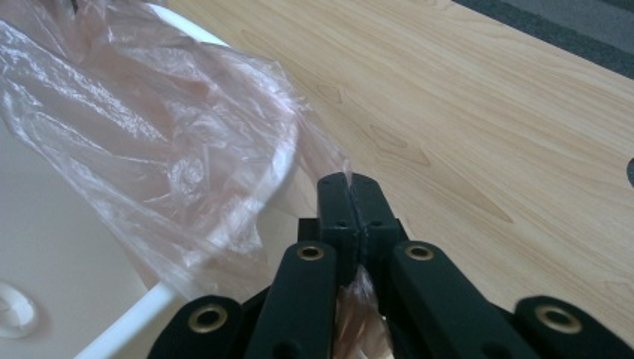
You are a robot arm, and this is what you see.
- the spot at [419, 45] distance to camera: 0.328m.
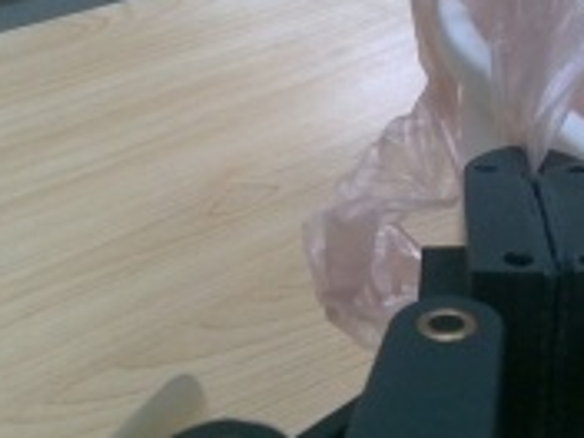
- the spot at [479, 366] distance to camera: 0.064m.
